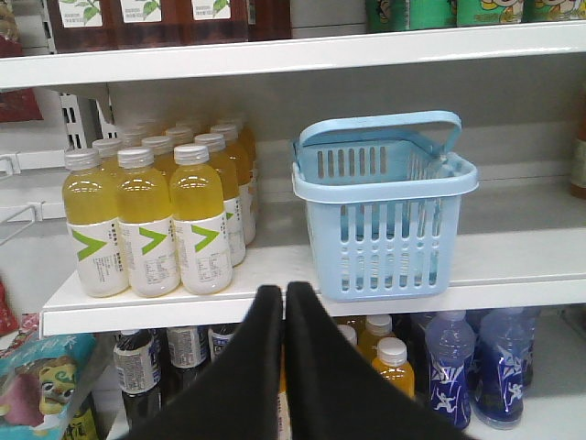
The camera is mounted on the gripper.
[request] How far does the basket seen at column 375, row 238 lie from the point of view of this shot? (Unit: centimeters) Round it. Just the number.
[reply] 49
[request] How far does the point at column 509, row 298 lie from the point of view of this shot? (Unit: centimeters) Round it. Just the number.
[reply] 56
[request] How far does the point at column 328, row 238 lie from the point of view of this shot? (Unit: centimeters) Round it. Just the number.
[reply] 49
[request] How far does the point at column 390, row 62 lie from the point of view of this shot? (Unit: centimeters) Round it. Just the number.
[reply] 46
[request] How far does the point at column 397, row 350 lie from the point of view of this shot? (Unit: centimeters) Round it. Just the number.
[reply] 62
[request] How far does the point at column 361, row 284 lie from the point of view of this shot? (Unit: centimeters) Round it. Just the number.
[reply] 52
